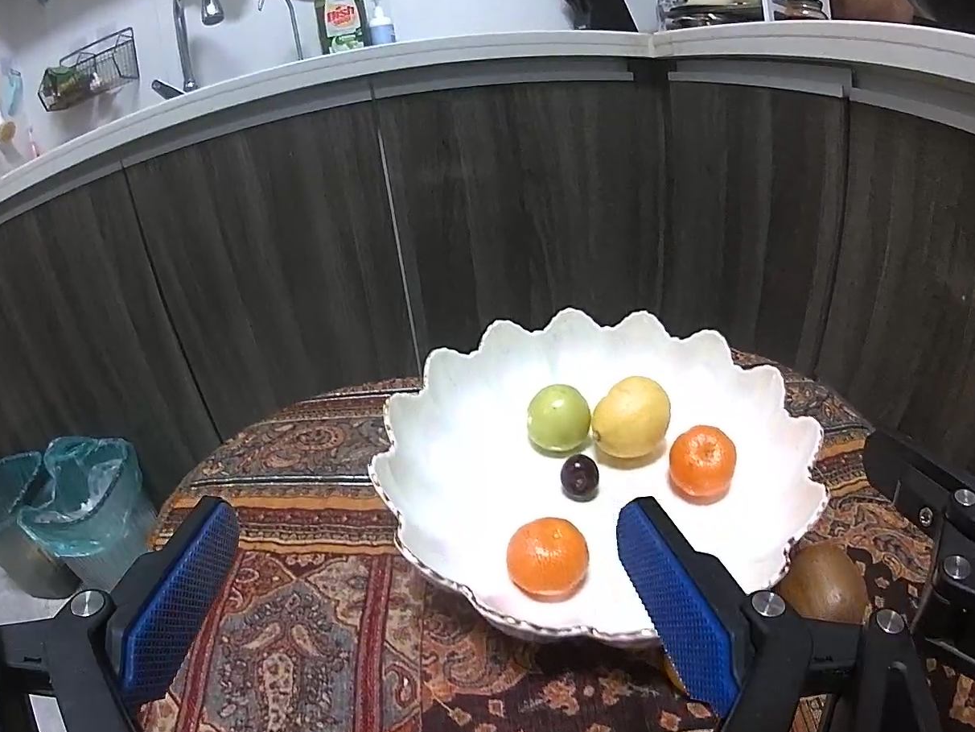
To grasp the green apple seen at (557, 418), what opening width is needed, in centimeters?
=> Approximately 4.5 cm.
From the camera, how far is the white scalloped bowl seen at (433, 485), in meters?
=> It's 0.318 m away.
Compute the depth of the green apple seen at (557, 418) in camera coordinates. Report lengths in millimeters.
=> The green apple seen at (557, 418) sits about 336 mm away.
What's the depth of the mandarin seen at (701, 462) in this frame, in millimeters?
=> Maybe 277 mm.
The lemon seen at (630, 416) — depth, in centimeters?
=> Approximately 31.2 cm.
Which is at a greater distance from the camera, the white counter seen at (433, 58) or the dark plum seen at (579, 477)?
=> The white counter.
